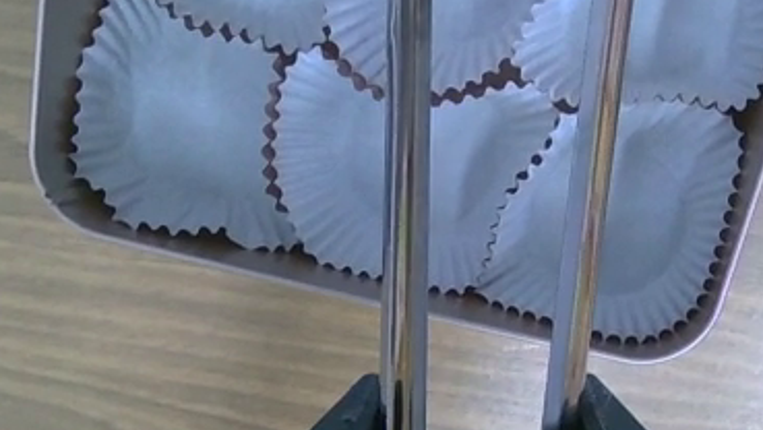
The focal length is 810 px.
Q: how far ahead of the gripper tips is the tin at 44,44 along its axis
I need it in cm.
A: Around 9.5cm
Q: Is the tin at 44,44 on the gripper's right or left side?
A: Left
